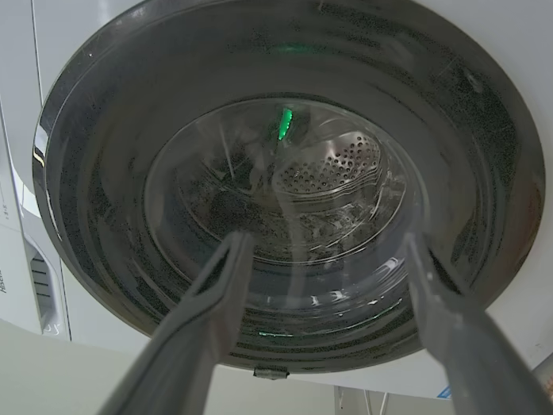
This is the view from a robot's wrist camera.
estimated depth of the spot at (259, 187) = 463 millimetres
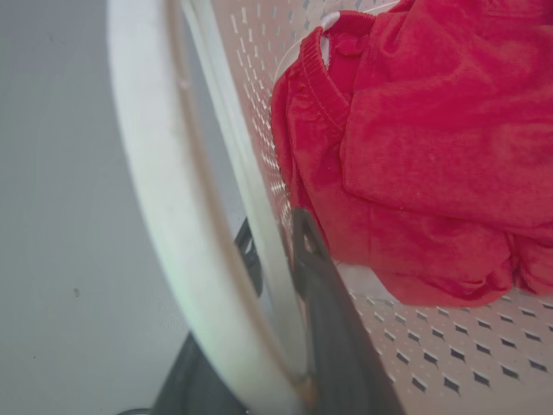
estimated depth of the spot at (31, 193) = 486 millimetres
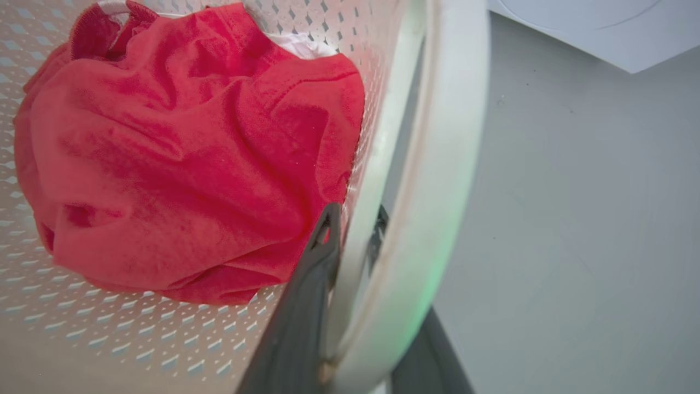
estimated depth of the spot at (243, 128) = 179 millimetres
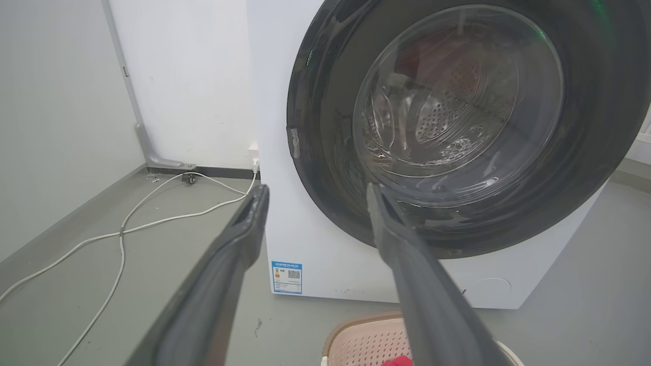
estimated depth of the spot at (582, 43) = 301 millimetres
